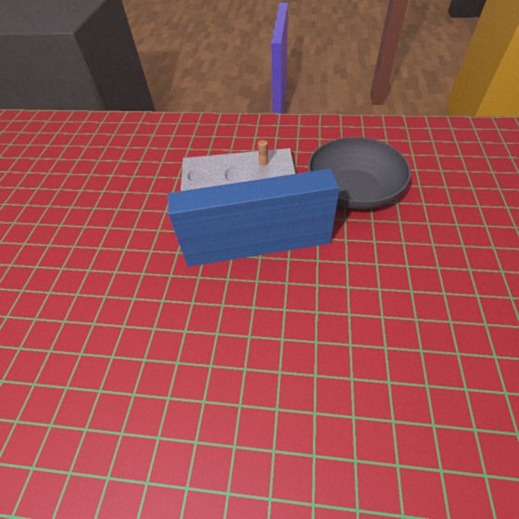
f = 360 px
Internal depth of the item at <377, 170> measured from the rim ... 28 mm
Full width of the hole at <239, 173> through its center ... 34 mm
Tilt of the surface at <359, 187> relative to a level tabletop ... 0 deg
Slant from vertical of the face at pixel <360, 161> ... 53 deg
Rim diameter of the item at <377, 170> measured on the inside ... 101 mm
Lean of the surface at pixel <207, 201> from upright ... 90 deg
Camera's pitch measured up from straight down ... 37 deg
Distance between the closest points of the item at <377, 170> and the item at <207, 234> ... 13 mm
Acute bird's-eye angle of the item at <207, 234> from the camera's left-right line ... 9 deg
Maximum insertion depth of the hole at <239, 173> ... 5 mm
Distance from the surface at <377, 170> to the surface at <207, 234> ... 217 mm
